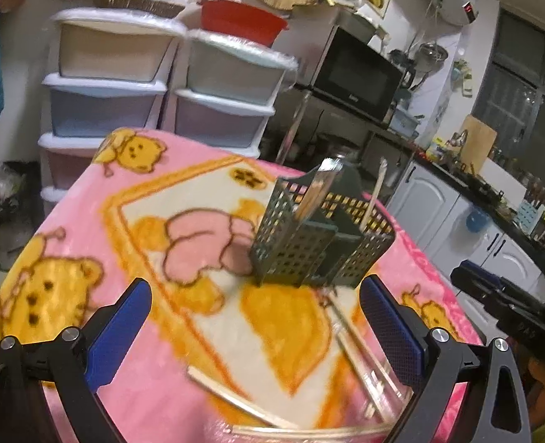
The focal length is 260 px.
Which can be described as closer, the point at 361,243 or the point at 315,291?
the point at 361,243

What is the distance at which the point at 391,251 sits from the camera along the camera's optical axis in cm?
54.6

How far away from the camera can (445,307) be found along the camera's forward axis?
17.39 inches

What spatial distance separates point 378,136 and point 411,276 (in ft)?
5.055

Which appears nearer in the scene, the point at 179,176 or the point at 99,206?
the point at 99,206

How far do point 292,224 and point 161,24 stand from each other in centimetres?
57.3

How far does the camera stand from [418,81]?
158.4cm

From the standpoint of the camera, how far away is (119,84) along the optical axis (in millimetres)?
481

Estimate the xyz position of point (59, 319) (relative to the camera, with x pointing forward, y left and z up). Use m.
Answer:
(0.169, 0.200, -0.098)

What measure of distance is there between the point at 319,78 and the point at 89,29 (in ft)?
2.354

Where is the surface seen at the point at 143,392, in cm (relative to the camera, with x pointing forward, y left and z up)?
(16.1, 10.5, -14.7)

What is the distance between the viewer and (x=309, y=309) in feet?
1.048

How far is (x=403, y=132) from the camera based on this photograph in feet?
4.650

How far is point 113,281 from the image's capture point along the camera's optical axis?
23.6 cm

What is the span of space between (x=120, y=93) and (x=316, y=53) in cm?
64.7

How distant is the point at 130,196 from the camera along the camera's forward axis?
1.181 feet

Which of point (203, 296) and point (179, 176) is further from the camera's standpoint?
point (179, 176)

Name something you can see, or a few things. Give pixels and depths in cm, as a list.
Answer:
- microwave [356, 76]: 80.7 cm
- pink cartoon blanket [56, 279]: 19.7 cm
- dark green perforated utensil basket [318, 233]: 29.4 cm
